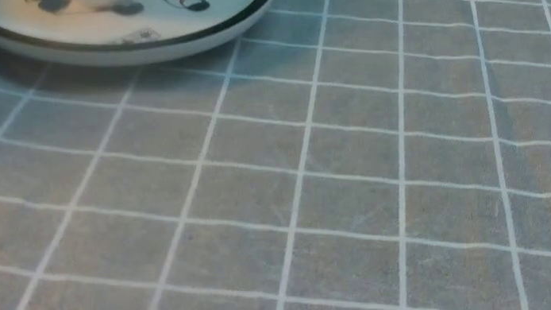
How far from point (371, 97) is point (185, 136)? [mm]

102 mm

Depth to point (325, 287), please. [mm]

287 mm

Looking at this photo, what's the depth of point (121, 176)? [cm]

33.9 cm

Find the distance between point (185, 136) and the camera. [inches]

14.2 in

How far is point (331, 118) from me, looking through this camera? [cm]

37.5 cm

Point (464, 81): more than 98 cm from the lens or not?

no

